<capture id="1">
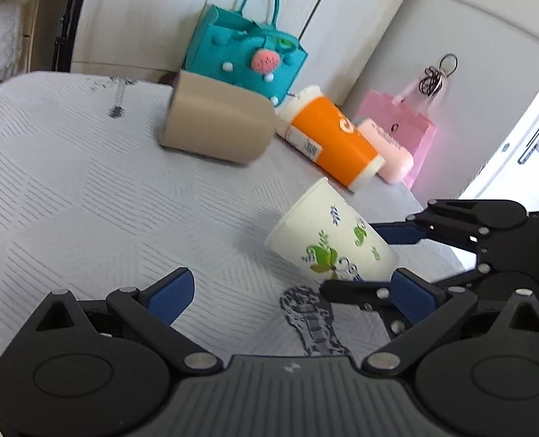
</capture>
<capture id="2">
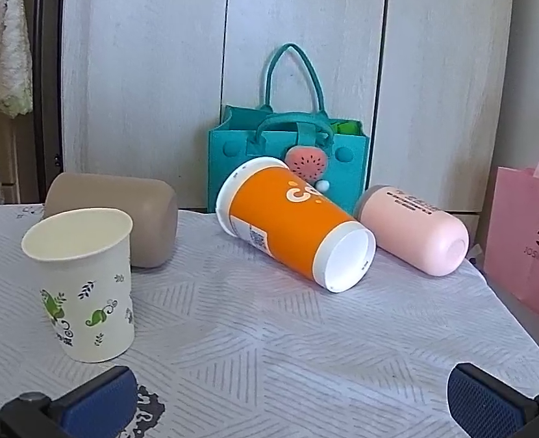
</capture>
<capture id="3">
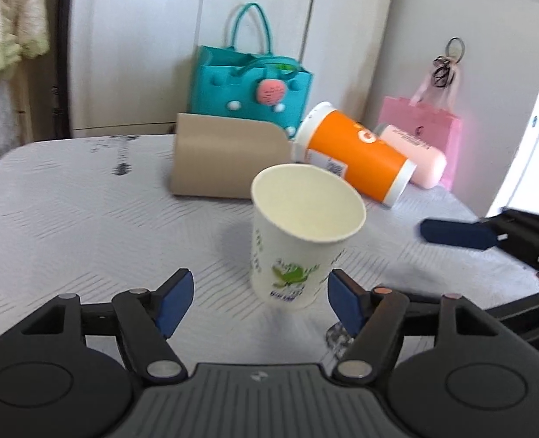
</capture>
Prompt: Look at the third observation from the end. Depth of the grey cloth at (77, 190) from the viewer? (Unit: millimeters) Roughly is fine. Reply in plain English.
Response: Somewhere near 211 mm.

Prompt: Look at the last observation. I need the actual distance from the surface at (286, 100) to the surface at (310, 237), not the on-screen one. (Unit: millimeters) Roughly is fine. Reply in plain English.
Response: I'd say 695 mm.

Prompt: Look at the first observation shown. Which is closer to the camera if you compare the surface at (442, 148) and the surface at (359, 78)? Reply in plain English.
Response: The surface at (442, 148).

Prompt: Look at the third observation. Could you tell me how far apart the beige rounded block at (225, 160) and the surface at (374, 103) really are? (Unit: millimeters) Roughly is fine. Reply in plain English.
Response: About 1080 mm.

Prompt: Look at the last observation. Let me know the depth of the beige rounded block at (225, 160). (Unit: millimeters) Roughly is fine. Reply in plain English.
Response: Somewhere near 268 mm.

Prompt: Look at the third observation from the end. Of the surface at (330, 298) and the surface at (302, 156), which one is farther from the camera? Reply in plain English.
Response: It would be the surface at (302, 156).

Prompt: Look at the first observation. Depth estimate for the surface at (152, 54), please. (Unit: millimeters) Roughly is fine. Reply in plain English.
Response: 767 mm, roughly.

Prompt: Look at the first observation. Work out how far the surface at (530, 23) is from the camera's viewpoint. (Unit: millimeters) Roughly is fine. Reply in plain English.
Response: About 524 mm.

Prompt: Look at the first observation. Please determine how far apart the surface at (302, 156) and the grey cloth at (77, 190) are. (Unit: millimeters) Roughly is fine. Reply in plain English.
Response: approx 273 mm

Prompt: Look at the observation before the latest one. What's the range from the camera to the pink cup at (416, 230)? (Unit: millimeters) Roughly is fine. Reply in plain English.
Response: Roughly 426 mm from the viewpoint.

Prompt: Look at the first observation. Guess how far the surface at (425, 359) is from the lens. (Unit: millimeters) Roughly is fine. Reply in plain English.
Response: That's 57 mm.

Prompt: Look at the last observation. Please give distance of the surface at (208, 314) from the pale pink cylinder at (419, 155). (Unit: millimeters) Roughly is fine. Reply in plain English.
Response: The distance is about 351 mm.

